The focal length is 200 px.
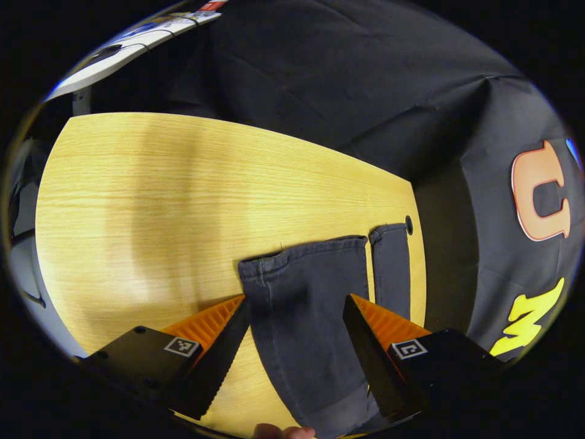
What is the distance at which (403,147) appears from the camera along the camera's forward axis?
54.4 centimetres

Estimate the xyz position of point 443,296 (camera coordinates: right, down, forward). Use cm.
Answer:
(48.9, 28.2, 44.5)

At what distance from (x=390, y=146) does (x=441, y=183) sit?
0.767 feet

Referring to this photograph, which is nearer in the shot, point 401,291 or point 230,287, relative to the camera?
point 230,287

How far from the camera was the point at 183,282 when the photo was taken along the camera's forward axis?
114 millimetres

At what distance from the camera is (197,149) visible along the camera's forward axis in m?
0.138

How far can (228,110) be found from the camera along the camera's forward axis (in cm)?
58.1

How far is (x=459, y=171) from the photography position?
0.389 metres

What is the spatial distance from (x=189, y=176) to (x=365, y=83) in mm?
582

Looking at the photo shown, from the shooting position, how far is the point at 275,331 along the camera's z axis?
14.6 centimetres

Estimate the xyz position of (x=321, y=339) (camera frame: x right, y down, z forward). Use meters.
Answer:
(0.030, 0.150, 0.175)

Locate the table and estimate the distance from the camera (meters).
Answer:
[159, 202], 0.114 meters

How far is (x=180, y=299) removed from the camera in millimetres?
109

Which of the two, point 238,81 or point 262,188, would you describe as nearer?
point 262,188

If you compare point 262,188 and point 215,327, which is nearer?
point 215,327

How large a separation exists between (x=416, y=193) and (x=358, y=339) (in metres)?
0.603

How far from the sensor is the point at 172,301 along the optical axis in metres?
0.105

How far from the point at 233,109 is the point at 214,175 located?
0.612 metres
